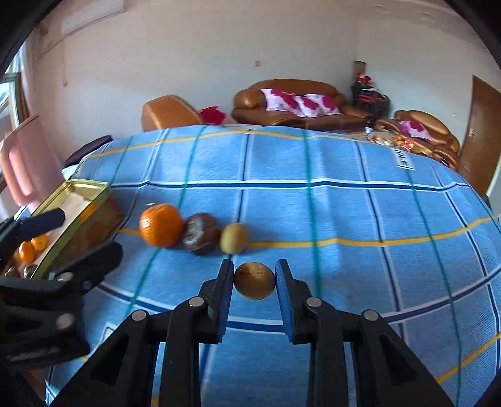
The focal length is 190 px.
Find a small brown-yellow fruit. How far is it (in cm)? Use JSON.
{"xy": [254, 280], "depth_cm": 11.0}
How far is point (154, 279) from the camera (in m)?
0.155
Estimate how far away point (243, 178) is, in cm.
23.1
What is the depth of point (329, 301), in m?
0.132
